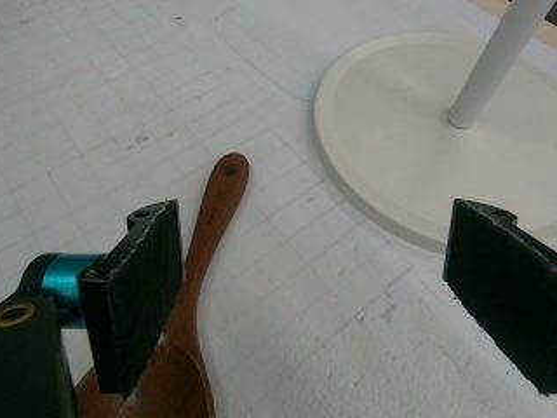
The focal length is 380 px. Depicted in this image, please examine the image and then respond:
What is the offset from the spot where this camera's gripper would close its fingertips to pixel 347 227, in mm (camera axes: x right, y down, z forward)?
(35, 3, 124)

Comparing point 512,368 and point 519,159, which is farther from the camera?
point 519,159

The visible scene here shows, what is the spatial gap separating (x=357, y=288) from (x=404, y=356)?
1.67 inches

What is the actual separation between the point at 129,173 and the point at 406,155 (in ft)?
0.602

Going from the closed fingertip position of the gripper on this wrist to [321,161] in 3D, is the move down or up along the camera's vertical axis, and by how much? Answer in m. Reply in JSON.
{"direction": "up", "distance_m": 0.042}

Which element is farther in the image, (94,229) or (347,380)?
(94,229)

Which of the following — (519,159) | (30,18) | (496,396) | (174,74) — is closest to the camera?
(496,396)

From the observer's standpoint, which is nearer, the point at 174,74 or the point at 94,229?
the point at 94,229

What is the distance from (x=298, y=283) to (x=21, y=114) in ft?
0.785

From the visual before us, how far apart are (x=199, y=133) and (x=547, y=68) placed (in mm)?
277

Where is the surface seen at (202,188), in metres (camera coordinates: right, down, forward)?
(-0.050, -0.013, 0.247)

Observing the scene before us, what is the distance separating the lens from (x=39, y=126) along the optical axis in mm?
271

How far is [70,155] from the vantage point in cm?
25.7

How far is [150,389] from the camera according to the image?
0.177m

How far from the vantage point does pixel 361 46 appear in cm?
31.0

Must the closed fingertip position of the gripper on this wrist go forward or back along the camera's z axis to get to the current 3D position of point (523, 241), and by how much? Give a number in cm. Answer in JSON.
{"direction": "back", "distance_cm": 3.7}

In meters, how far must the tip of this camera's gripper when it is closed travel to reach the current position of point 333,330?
0.109

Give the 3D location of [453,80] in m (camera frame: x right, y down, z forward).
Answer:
(0.134, -0.098, 0.289)

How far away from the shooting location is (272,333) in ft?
0.658

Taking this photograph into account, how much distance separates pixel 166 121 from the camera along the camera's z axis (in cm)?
27.7

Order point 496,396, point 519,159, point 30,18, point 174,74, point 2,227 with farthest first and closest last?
point 30,18 → point 174,74 → point 519,159 → point 2,227 → point 496,396

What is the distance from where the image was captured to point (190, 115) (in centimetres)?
28.0

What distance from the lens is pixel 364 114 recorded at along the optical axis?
268 millimetres

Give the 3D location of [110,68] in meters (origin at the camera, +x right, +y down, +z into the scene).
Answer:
(-0.137, -0.114, 0.305)

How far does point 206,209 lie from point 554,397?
20.6 cm

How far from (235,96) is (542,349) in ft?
0.861

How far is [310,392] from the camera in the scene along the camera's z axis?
0.186m
